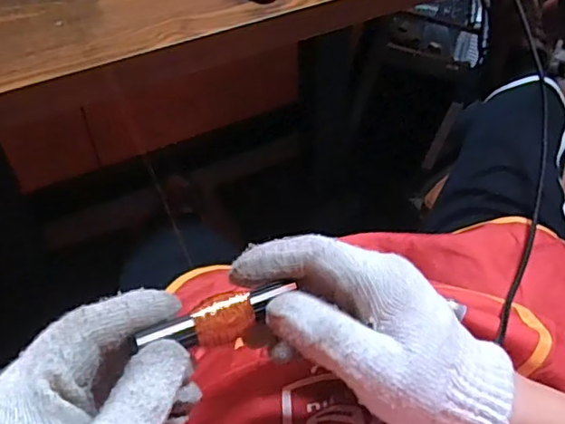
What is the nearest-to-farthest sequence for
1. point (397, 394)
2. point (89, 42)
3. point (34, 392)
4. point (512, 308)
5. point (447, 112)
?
point (34, 392) → point (397, 394) → point (512, 308) → point (89, 42) → point (447, 112)

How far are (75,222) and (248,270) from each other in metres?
1.10

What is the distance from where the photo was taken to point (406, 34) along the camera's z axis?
1268 millimetres

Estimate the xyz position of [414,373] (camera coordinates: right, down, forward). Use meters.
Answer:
(0.063, 0.078, 0.273)

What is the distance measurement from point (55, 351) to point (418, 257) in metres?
0.40

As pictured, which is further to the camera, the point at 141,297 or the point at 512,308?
the point at 512,308

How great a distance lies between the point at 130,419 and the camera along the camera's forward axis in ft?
0.82

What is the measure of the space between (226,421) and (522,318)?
0.30m

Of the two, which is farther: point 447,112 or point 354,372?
point 447,112

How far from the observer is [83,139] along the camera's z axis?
4.196ft

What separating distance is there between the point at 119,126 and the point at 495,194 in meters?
0.93

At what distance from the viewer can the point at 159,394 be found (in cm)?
25.9

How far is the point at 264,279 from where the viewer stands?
0.30 metres

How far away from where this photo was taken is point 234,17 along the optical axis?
0.62m

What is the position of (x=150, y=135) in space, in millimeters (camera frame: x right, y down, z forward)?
(-305, -177, 1315)

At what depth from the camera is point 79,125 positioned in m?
1.26

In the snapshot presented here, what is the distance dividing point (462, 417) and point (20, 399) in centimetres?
20.7

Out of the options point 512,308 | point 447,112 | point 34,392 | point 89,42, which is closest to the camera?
point 34,392

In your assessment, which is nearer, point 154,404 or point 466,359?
point 154,404

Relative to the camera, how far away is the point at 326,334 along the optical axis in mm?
273

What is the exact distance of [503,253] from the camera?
1.867ft

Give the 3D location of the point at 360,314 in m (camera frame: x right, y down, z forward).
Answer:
(0.040, 0.053, 0.292)

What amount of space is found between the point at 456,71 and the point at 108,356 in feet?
3.72
